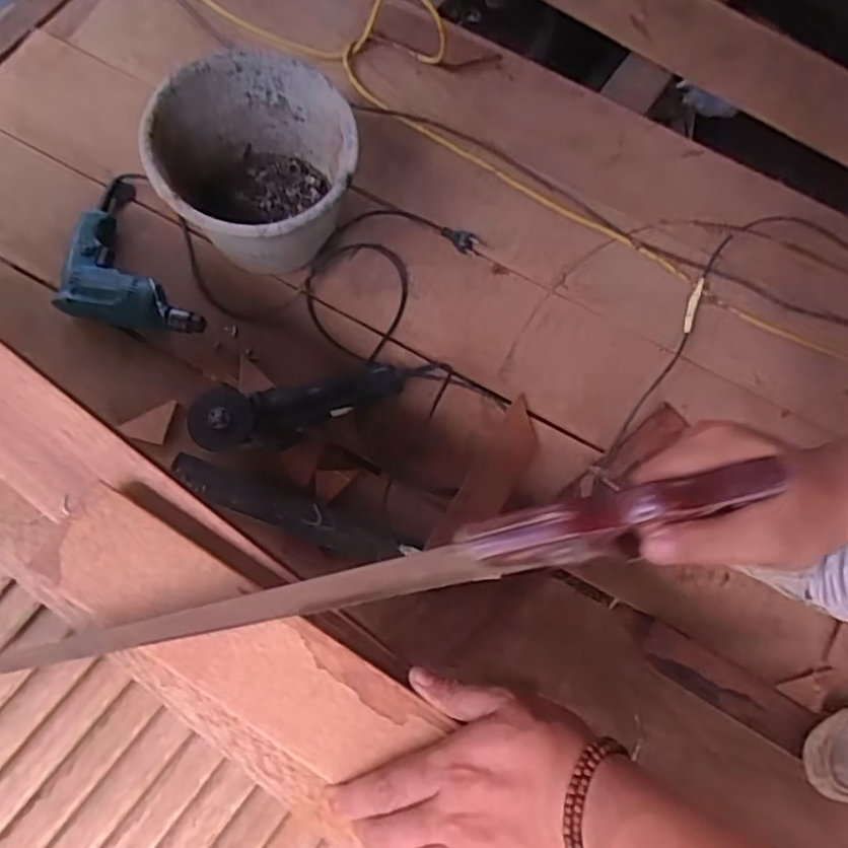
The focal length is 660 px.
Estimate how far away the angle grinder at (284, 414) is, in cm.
93.3
